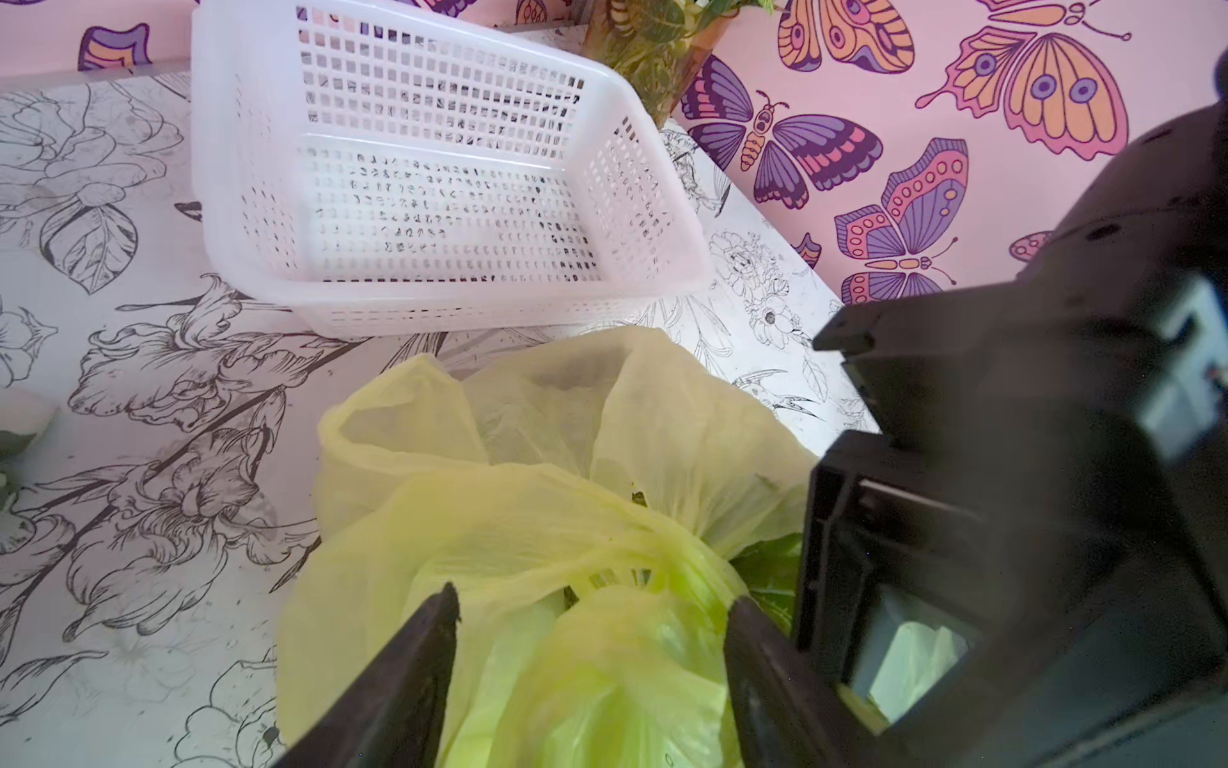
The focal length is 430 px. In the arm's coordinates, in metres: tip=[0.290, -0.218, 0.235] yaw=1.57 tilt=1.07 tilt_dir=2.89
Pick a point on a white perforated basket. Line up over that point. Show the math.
White perforated basket: at (432, 171)
Going straight down, the gripper lands at: (450, 644)
Error right in the image ≈ -0.079 m
Error up in the image ≈ 0.375 m
Image right, in the arm's axes = (cos(yaw), sin(yaw)) = (cos(1.57), sin(1.57)) = (0.001, 1.000)
Image up, in the arm's axes = (-sin(yaw), cos(yaw)) = (-1.000, 0.001)
Move = error right × image right + error up × image up = -0.079 × (0.001, 1.000) + 0.375 × (-1.000, 0.001) = (-0.375, -0.079) m
New position = tip + move = (0.290, -0.218) + (-0.375, -0.079) = (-0.085, -0.297) m
Distance to move = √((-0.375)² + (-0.079)²) = 0.383 m
Already lined up (within 0.02 m)? 0.383 ≥ 0.02, so no
